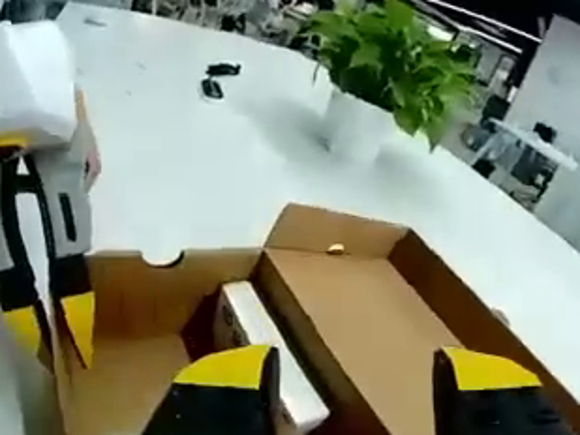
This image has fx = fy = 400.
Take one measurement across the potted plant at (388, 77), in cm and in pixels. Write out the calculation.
True span: about 27.5 cm
Endpoints: (334, 88), (471, 62)
Apparent span = sqrt((471 - 334)^2 + (88 - 62)^2) = 139 px
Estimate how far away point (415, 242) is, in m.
0.376
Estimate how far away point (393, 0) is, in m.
0.682
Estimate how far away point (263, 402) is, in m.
0.076
